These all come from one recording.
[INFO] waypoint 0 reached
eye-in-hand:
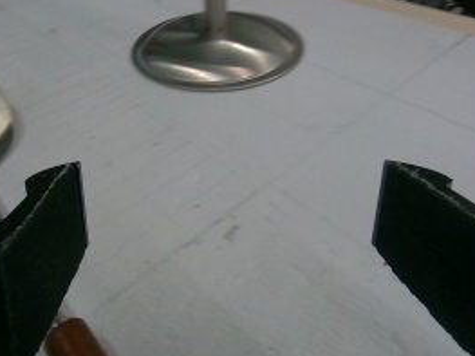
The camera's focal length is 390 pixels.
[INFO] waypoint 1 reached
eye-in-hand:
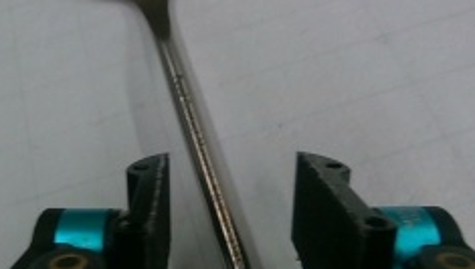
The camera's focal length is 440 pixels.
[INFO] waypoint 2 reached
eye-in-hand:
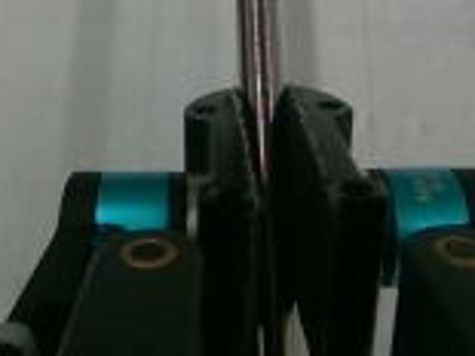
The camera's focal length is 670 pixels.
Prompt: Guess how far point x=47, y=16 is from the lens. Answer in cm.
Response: 14.9 centimetres

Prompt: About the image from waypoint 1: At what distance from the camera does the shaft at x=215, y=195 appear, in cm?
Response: 12.2 centimetres

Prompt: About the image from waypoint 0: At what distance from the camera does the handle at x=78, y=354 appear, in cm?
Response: 14.0 centimetres

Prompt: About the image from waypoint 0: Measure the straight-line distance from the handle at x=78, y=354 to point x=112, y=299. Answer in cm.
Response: 3.0 centimetres

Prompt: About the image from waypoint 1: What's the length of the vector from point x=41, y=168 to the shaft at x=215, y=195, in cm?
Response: 5.4 centimetres

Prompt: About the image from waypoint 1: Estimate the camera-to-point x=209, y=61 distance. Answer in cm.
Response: 14.6 centimetres

